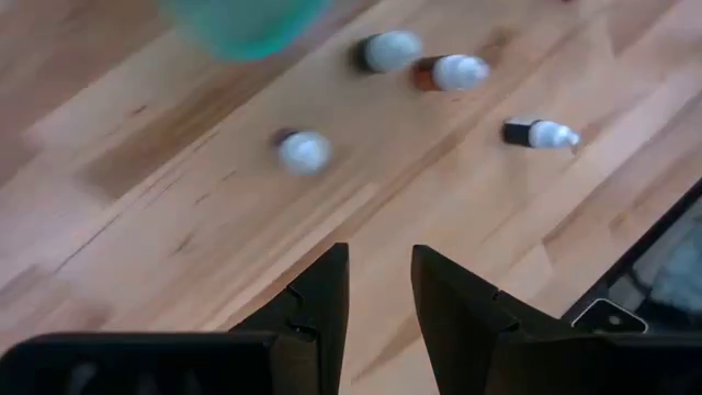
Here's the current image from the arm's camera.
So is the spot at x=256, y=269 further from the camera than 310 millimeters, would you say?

no

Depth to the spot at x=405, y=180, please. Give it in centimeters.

22.4 centimeters or so.

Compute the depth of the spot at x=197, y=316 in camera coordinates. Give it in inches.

It's 7.7 inches away.

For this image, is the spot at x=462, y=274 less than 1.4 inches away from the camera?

no

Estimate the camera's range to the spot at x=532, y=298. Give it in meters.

Roughly 0.307 meters.

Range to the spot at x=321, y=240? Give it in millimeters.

I'd say 213 millimeters.

